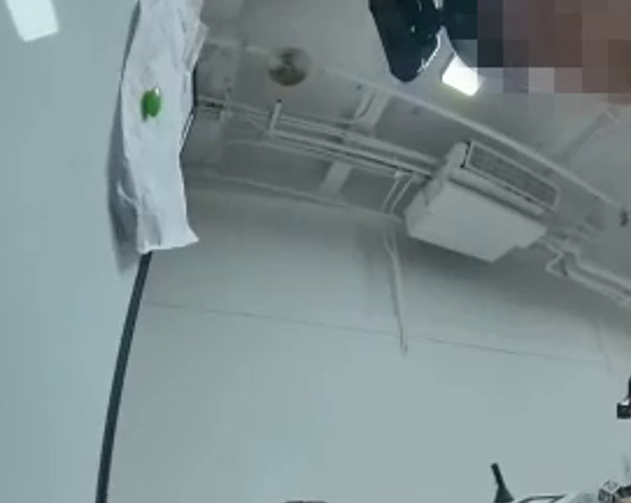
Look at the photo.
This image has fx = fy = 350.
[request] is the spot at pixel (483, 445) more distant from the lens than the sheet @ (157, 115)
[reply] yes
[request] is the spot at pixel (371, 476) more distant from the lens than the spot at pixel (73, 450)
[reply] yes
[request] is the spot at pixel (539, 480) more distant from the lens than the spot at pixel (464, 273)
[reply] no
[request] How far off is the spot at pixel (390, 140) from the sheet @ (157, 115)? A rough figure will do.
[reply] 2.2 m
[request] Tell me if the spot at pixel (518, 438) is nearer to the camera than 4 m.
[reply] yes
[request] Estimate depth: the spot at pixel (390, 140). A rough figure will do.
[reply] 2.4 m
